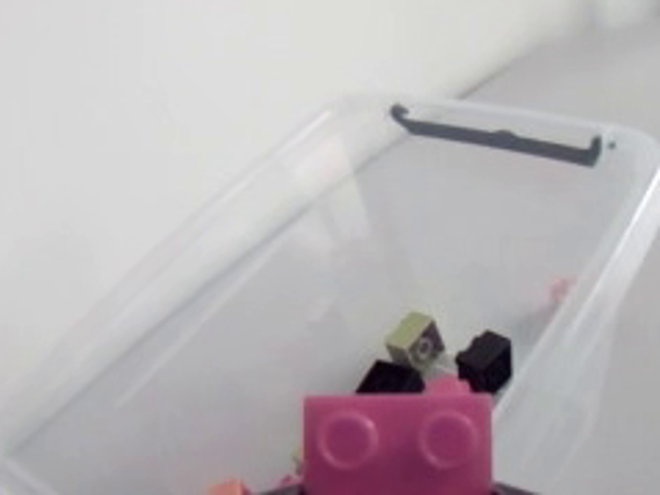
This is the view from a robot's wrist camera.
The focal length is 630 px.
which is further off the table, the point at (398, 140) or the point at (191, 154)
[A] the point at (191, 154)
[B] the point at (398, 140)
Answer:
[B]
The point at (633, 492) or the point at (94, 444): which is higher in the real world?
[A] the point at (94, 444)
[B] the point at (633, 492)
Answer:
[A]
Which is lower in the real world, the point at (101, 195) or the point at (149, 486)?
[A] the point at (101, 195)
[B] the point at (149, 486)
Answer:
[B]
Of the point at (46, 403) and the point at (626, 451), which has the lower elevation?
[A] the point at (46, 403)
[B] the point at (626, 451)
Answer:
[B]
